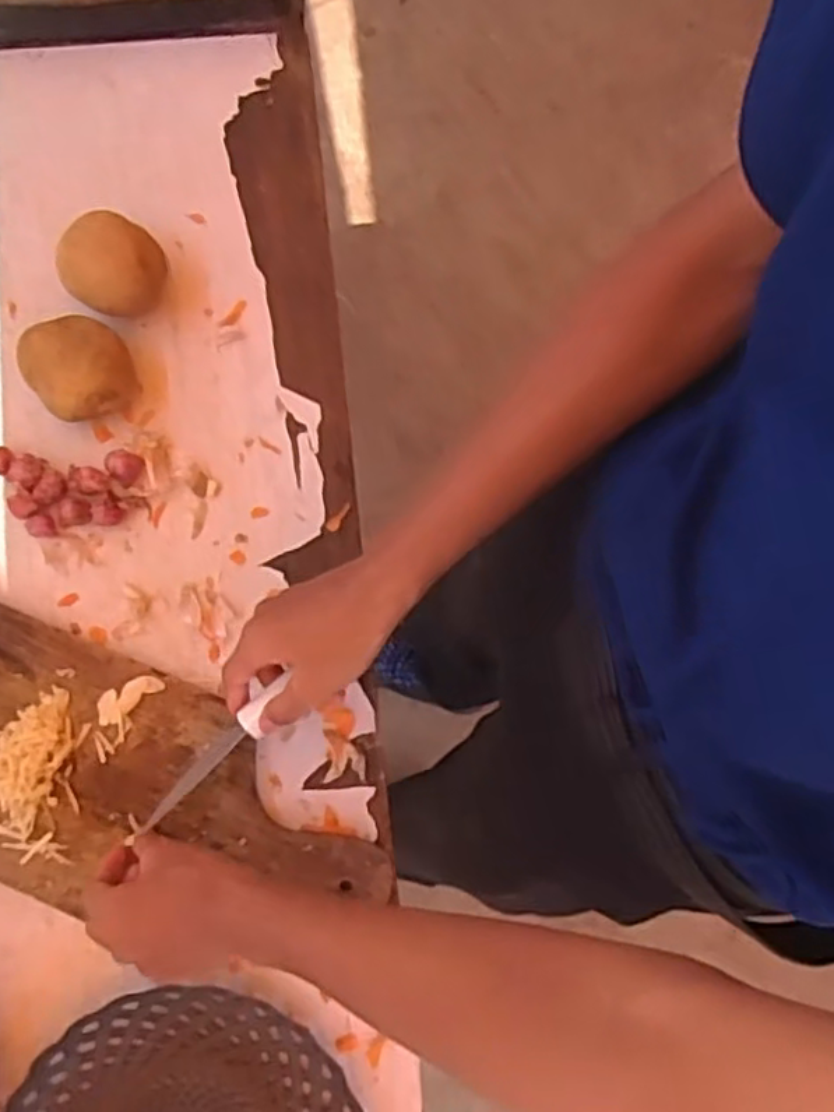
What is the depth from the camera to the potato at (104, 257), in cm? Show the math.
Edges: (55, 262), (167, 263)
Actual size parallel to the image plane ≈ 8.2 cm
Size in the image = √((167 − 55)² + (263 − 262)²) = 112 px
Focal length ≈ 880 px
Depth = focal length × actual size / size in the image = 880 × 8.2 / 112 = 64.4 cm
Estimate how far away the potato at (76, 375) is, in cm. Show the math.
Edges: (18, 368), (135, 369)
Actual size parallel to the image plane ≈ 8.4 cm
Size in the image = √((135 − 18)² + (369 − 368)²) = 117 px
Depth = focal length × actual size / size in the image = 880 × 8.4 / 117 = 63.2 cm
